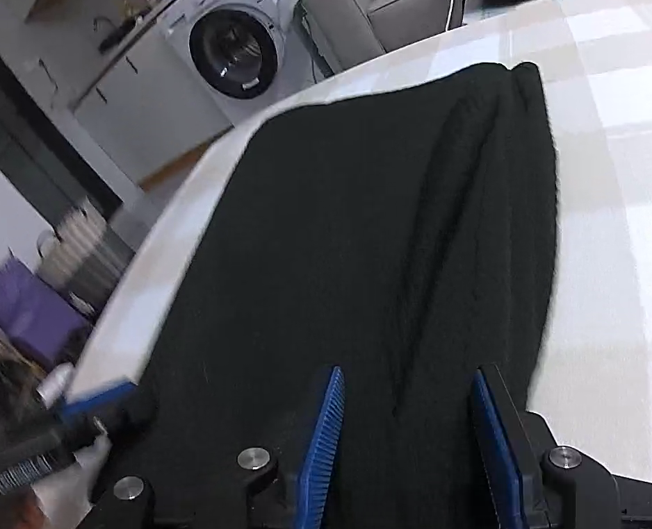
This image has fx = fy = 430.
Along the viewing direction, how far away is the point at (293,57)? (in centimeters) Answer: 197.6cm
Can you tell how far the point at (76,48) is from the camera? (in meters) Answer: 2.900m
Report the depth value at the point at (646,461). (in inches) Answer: 4.1in
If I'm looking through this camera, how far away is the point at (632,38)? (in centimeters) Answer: 25.1cm
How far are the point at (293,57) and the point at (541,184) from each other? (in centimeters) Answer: 205.8cm
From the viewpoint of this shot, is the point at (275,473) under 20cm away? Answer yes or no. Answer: Yes
